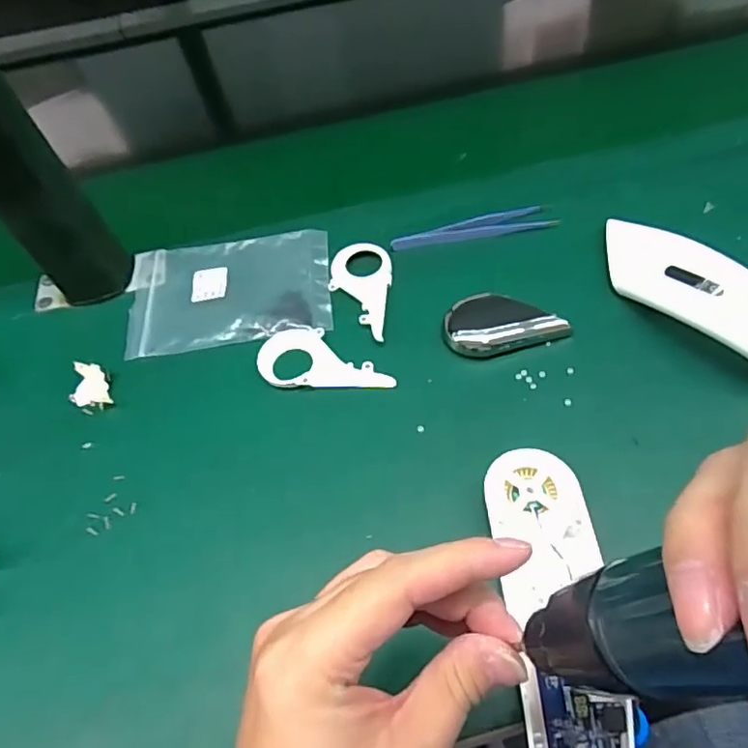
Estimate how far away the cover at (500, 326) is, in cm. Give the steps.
Edges: (452, 350), (567, 320)
True span across the view: about 8.2 cm
Span in the image = sqrt((567 - 452)^2 + (350 - 320)^2) = 119 px
Focal length: about 580 px
Depth = focal length * true span / span in the image = 580 * 8.2 / 119 = 40.0 cm
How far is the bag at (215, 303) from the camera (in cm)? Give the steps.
Edges: (129, 310), (329, 282)
True span across the view: about 15.2 cm
Span in the image = sqrt((329 - 129)^2 + (310 - 282)^2) = 202 px
Depth = focal length * true span / span in the image = 580 * 15.2 / 202 = 43.6 cm
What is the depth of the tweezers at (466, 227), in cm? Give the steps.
Edges: (390, 247), (558, 220)
True span across the view: about 13.2 cm
Span in the image = sqrt((558 - 390)^2 + (247 - 220)^2) = 170 px
Depth = focal length * true span / span in the image = 580 * 13.2 / 170 = 45.0 cm
